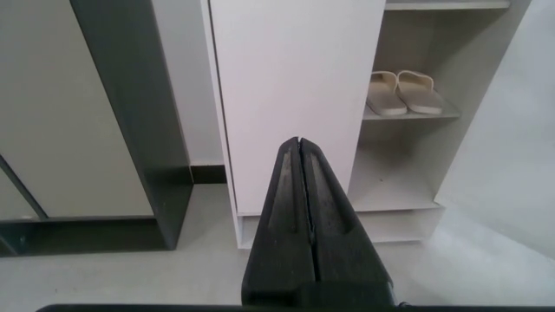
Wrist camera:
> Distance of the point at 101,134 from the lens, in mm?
498
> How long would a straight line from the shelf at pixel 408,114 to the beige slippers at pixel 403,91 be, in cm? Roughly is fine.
8
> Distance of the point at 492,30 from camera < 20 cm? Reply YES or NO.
NO
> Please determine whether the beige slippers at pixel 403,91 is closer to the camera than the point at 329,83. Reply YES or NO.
NO
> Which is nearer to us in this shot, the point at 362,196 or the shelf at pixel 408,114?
shelf at pixel 408,114
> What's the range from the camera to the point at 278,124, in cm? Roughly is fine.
48
